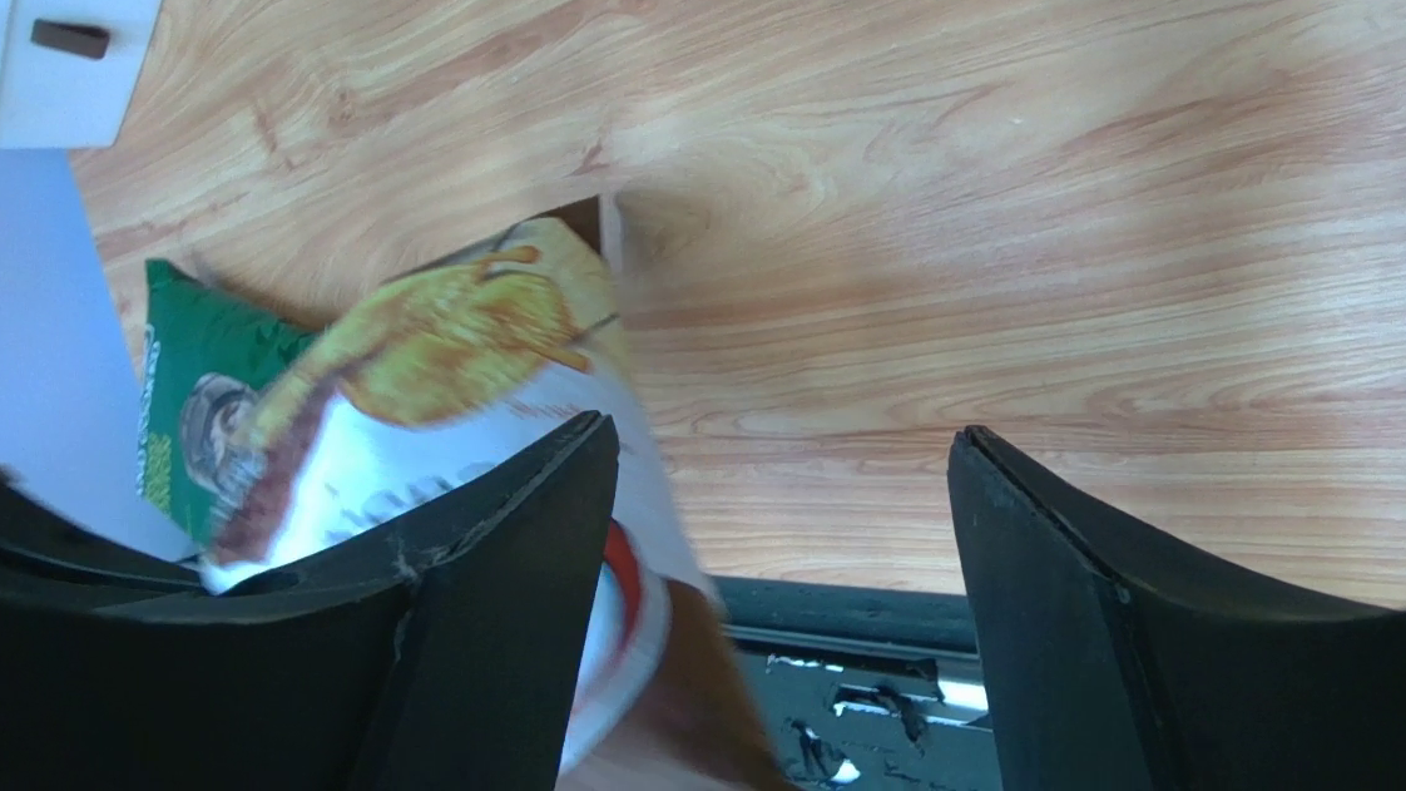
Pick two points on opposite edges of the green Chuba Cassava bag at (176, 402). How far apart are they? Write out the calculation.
Actual size ≈ 14.3 cm
Endpoints: (137, 479), (231, 296)
Apparent size = √((231 − 137)² + (479 − 296)²) = 206 px
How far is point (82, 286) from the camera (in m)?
0.696
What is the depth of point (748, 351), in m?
0.348
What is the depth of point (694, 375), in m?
0.368
